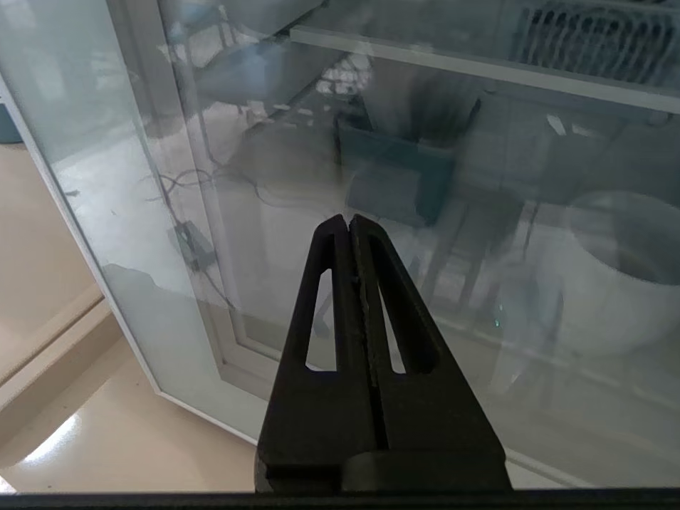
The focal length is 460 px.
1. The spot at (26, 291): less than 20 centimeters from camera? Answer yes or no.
No.
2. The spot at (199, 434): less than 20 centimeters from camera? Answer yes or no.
No.
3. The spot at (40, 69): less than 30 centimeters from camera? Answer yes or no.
Yes.
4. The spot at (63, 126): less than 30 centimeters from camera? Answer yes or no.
Yes.
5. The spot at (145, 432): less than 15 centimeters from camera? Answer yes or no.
No.
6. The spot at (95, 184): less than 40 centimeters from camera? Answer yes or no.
Yes.
